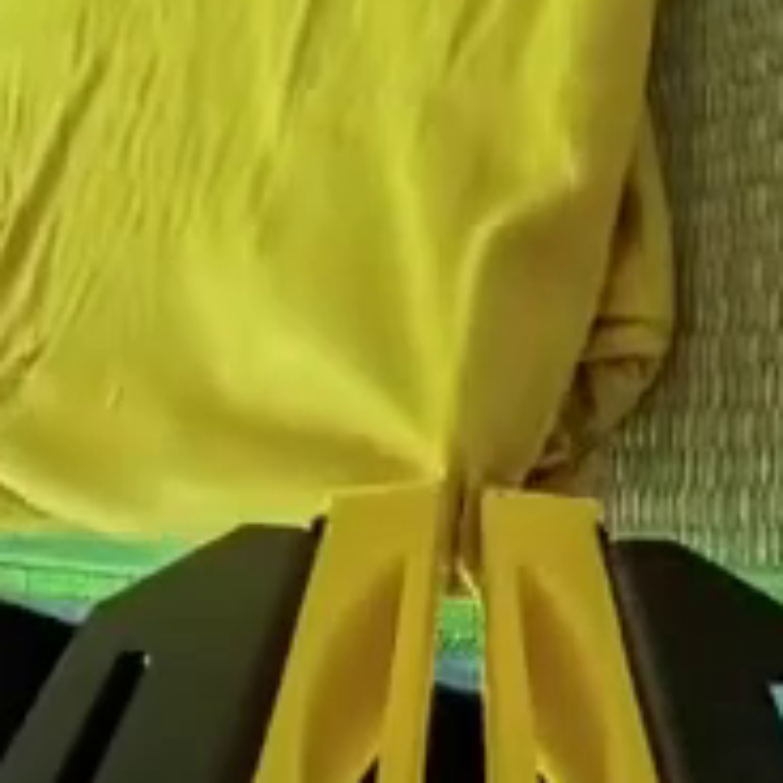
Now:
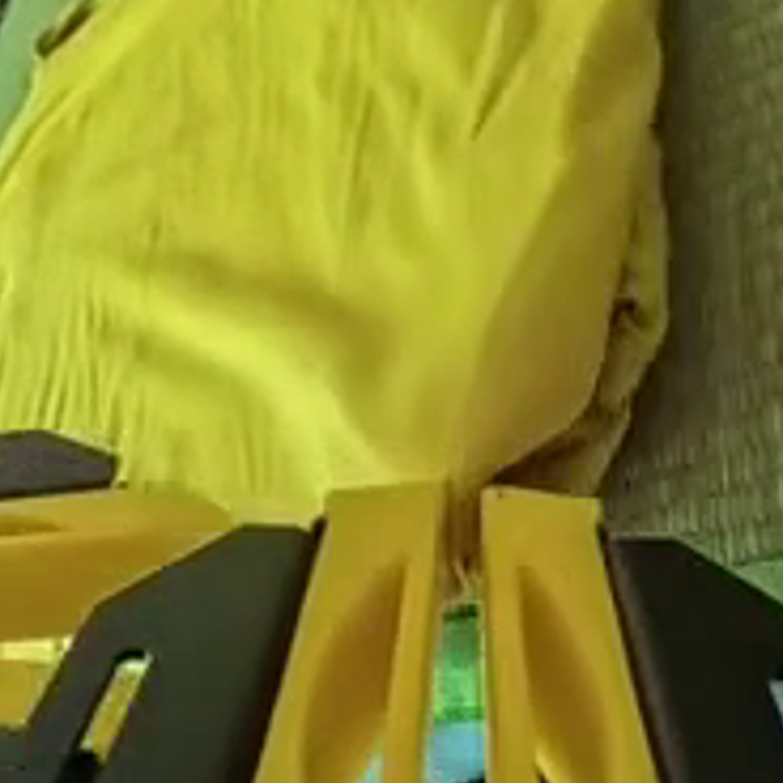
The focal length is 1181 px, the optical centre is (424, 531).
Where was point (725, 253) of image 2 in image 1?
[713, 230]
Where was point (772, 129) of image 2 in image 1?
[781, 108]
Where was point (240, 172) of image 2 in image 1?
out of view
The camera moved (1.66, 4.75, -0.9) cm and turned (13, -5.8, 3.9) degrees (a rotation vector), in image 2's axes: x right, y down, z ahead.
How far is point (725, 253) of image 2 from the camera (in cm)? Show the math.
In image 1: (713, 230)
Lens distortion: too large to triangulate
Depth by eye ≈ 25.0 cm
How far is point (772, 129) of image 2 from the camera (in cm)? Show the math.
In image 1: (781, 108)
Lens distortion: too large to triangulate
Depth by eye ≈ 24.3 cm
